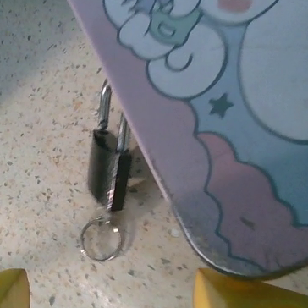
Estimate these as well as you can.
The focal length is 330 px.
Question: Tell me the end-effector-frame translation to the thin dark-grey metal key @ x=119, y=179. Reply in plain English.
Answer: That's 0.2 inches right, 0.1 inches up and 2.3 inches forward.

